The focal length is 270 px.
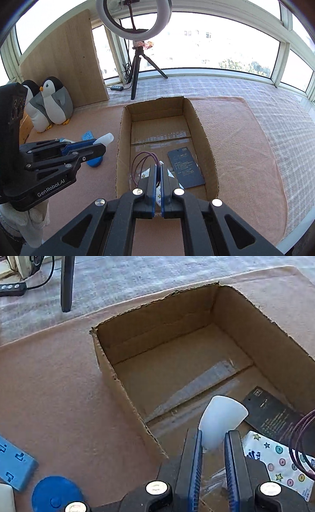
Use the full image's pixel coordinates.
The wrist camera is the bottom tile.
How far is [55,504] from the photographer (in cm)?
20.2

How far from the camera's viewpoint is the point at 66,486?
8.33 inches

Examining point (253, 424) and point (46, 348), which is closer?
point (253, 424)

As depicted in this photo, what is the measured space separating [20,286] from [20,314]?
0.061 metres

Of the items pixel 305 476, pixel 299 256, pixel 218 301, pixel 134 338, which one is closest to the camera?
pixel 305 476

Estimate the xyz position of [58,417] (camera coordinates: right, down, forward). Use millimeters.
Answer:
(-105, 35, 261)

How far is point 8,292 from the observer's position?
364 mm

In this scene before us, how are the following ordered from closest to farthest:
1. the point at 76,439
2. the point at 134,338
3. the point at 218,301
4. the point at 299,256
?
the point at 76,439 → the point at 134,338 → the point at 218,301 → the point at 299,256

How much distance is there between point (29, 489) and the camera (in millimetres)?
219

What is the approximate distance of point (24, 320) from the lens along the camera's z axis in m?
0.338

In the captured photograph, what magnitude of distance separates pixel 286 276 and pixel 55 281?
1.342 feet

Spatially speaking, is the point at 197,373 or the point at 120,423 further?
the point at 197,373

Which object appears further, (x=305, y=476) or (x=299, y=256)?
(x=299, y=256)

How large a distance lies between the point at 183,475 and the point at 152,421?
0.168 m

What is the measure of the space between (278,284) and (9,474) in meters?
0.479

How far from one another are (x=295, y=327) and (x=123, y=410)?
0.890ft

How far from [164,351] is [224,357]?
7.1 centimetres

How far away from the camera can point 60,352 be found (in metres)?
0.307

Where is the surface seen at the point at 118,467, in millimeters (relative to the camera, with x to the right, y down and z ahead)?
(-38, 76, 236)

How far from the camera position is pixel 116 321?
252 millimetres

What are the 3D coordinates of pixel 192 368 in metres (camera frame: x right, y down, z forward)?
(0.038, -0.017, 0.292)

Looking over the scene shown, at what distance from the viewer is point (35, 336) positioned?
1.042 feet

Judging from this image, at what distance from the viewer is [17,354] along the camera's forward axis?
0.303m
